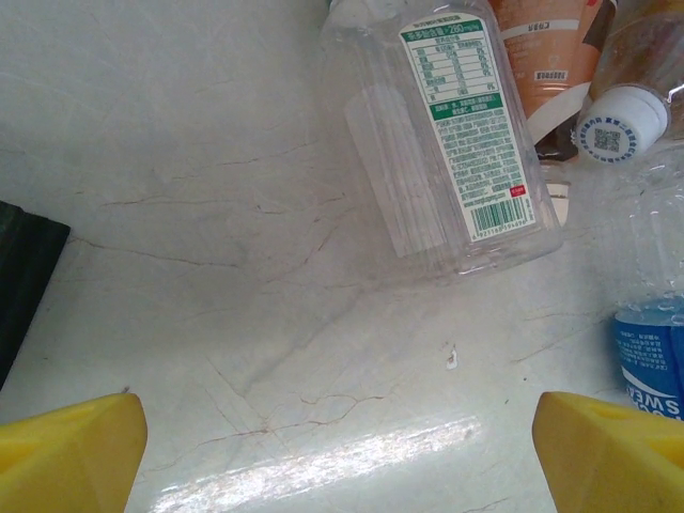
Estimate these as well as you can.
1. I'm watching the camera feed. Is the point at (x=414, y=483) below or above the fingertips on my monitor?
Below.
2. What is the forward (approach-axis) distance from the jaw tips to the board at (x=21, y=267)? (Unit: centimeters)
4.9 centimeters.
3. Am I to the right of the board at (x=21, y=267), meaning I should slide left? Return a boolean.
True
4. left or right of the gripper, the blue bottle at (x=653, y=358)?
Right.
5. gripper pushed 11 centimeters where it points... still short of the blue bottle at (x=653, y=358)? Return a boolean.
False
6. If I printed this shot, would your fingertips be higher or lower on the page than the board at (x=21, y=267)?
Lower.
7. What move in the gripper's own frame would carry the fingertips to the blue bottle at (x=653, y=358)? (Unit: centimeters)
13.8 centimeters to the right; 4.7 centimeters down; 7.5 centimeters forward.
